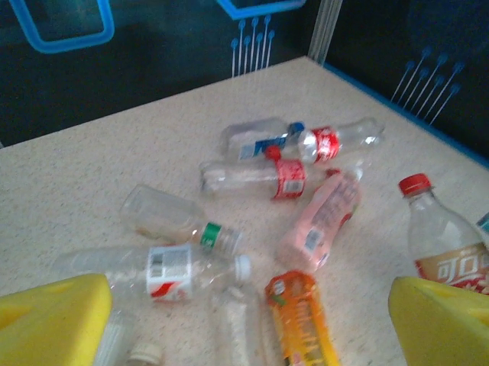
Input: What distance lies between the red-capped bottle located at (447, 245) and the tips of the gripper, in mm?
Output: Approx. 278 mm
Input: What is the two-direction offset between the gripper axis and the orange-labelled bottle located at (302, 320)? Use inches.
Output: 2 in right, then 8 in down
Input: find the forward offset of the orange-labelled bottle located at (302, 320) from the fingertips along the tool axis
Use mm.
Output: Approx. 148 mm
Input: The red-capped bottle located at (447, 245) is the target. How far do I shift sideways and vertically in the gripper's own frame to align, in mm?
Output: 194 mm right, then 113 mm down
